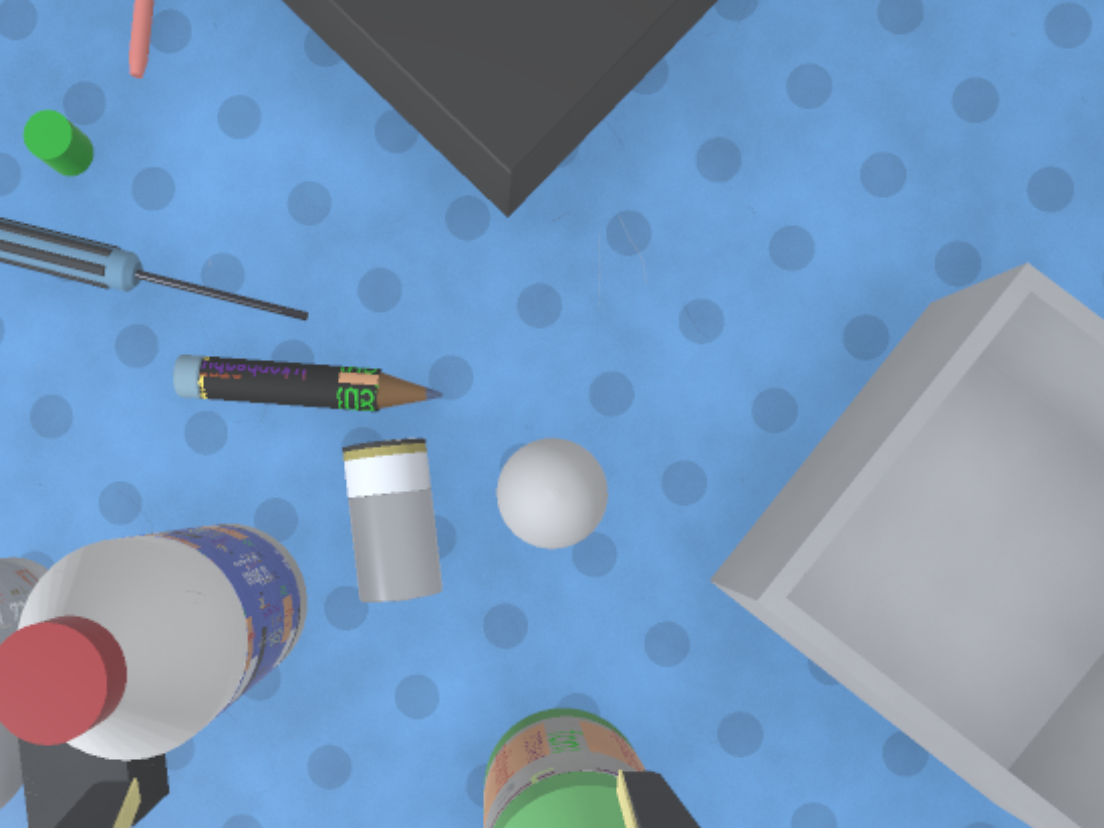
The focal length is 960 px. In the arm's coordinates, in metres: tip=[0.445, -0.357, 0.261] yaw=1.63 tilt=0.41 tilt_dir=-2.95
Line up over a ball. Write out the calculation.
Ball: at (553, 492)
Where the gripper would land: (442, 614)
Gap right in the image ≈ 0.044 m
Gap up in the image ≈ 0.049 m
Image right, in the arm's axes = (cos(yaw), sin(yaw)) = (cos(1.63), sin(1.63)) = (-0.059, 0.998)
Image up, in the arm's axes = (-sin(yaw), cos(yaw)) = (-0.998, -0.059)
Move = gap right · image right + gap up · image up = 0.044 · (-0.059, 0.998) + 0.049 · (-0.998, -0.059) = (-0.051, 0.041) m
Target = tip + move = (0.445, -0.357) + (-0.051, 0.041) = (0.394, -0.316) m
Length of the move = √((-0.051)² + 0.041²) = 0.065 m
Lined up before moving (within 0.02 m)? 0.065 ≥ 0.02, so no
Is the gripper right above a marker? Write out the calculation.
Marker: at (293, 383)
Where the gripper would land: (442, 614)
Gap right in the image ≈ -0.057 m
Gap up in the image ≈ 0.094 m
Image right, in the arm's axes = (cos(yaw), sin(yaw)) = (cos(1.63), sin(1.63)) = (-0.059, 0.998)
Image up, in the arm's axes = (-sin(yaw), cos(yaw)) = (-0.998, -0.059)
Move = gap right · image right + gap up · image up = -0.057 · (-0.059, 0.998) + 0.094 · (-0.998, -0.059) = (-0.090, -0.062) m
Target = tip + move = (0.445, -0.357) + (-0.090, -0.062) = (0.355, -0.419) m
Length of the move = √((-0.090)² + (-0.062)²) = 0.109 m
Lined up (within 0.02 m)? 0.109 ≥ 0.02, so no
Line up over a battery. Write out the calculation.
Battery: at (391, 520)
Where the gripper would land: (442, 614)
Gap right in the image ≈ -0.017 m
Gap up in the image ≈ 0.040 m
Image right, in the arm's axes = (cos(yaw), sin(yaw)) = (cos(1.63), sin(1.63)) = (-0.059, 0.998)
Image up, in the arm's axes = (-sin(yaw), cos(yaw)) = (-0.998, -0.059)
Move = gap right · image right + gap up · image up = -0.017 · (-0.059, 0.998) + 0.040 · (-0.998, -0.059) = (-0.039, -0.019) m
Target = tip + move = (0.445, -0.357) + (-0.039, -0.019) = (0.406, -0.376) m
Length of the move = √((-0.039)² + (-0.019)²) = 0.043 m
Lined up before moving (within 0.02 m)? 0.043 ≥ 0.02, so no
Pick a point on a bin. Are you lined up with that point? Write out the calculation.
Bin: at (1036, 561)
Where the gripper would land: (442, 614)
Gap right in the image ≈ 0.238 m
Gap up in the image ≈ 0.019 m
Image right, in the arm's axes = (cos(yaw), sin(yaw)) = (cos(1.63), sin(1.63)) = (-0.059, 0.998)
Image up, in the arm's axes = (-sin(yaw), cos(yaw)) = (-0.998, -0.059)
Move = gap right · image right + gap up · image up = 0.238 · (-0.059, 0.998) + 0.019 · (-0.998, -0.059) = (-0.033, 0.236) m
Target = tip + move = (0.445, -0.357) + (-0.033, 0.236) = (0.412, -0.121) m
Length of the move = √((-0.033)² + 0.236²) = 0.238 m
Lined up (within 0.02 m)? 0.238 ≥ 0.02, so no
